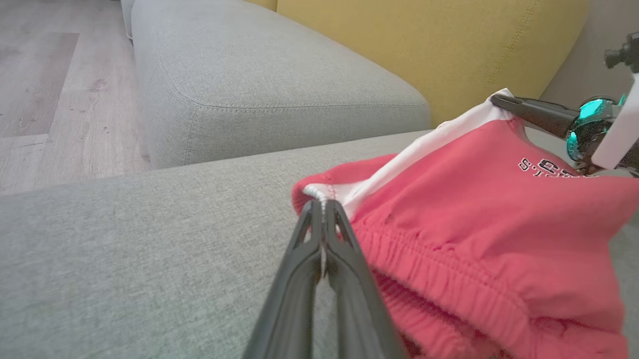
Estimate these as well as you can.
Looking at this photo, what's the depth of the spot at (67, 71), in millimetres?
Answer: 1076 mm.
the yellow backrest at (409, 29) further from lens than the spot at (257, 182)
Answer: Yes.
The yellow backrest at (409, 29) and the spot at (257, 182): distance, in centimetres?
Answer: 70.2 cm.
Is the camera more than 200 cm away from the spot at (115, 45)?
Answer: No.
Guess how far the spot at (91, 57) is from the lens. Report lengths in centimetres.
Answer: 123.4 cm.
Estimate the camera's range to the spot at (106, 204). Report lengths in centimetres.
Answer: 14.4 cm.
